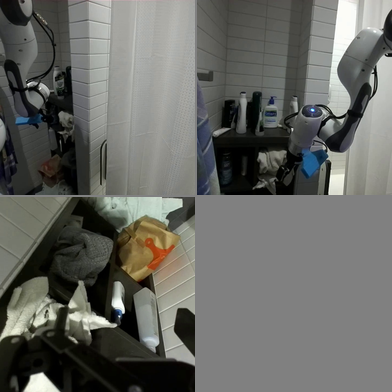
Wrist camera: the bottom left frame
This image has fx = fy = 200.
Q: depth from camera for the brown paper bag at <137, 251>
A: Around 68.0 centimeters
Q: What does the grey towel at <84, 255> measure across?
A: Around 14.3 centimeters
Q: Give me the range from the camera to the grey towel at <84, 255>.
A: Around 52.4 centimeters
